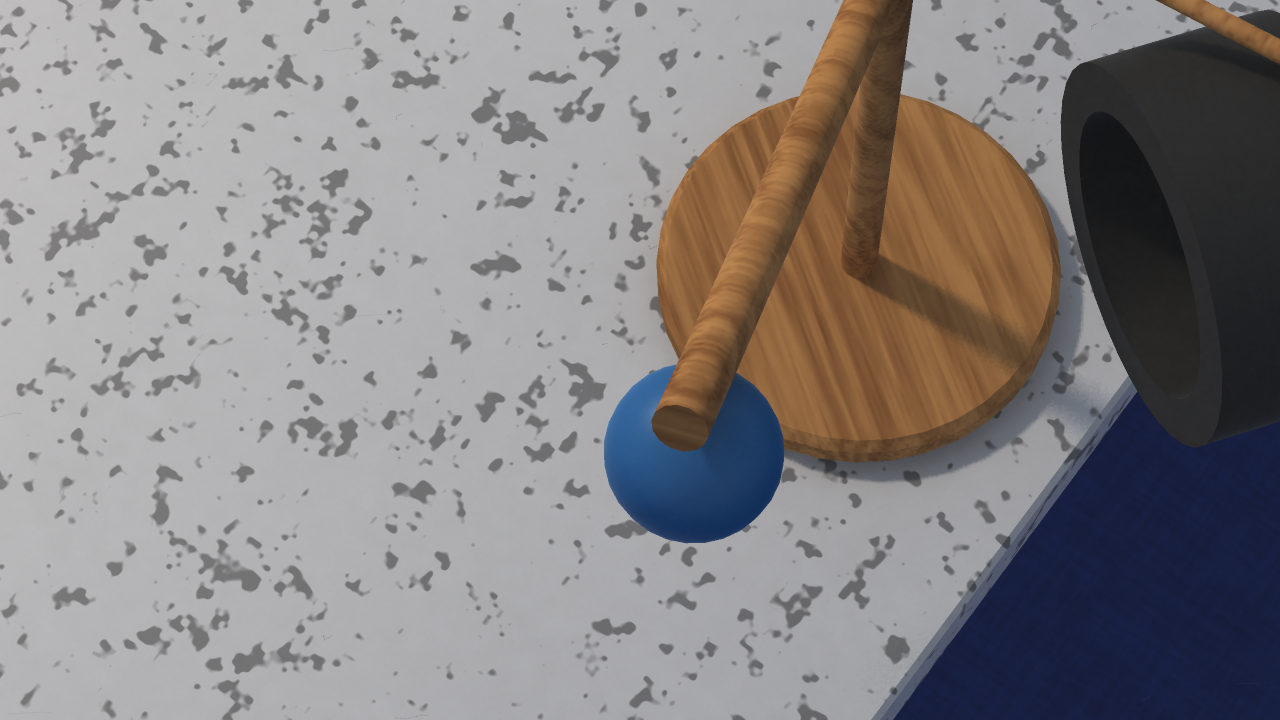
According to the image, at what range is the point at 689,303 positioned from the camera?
3.032ft

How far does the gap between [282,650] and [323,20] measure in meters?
0.227

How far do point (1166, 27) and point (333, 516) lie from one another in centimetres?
32.9

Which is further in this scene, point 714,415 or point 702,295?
point 702,295

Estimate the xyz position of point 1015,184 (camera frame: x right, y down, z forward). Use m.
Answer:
(0.123, -0.058, 0.940)

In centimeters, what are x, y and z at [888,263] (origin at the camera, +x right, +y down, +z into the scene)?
(8.1, -3.1, 92.9)

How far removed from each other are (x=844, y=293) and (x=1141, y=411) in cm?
70.2

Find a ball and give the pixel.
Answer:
(699,477)

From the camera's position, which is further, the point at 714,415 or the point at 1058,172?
the point at 1058,172

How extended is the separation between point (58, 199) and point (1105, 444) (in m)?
0.778

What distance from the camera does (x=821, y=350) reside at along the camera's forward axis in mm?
917

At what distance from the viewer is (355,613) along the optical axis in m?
0.898

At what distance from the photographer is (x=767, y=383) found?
2.994 feet

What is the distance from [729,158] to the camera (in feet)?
3.102

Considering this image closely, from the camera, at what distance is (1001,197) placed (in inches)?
36.93

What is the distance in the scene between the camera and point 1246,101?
686 mm

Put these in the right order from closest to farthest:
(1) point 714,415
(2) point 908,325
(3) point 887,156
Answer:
(1) point 714,415
(3) point 887,156
(2) point 908,325

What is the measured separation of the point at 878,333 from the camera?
91.9cm
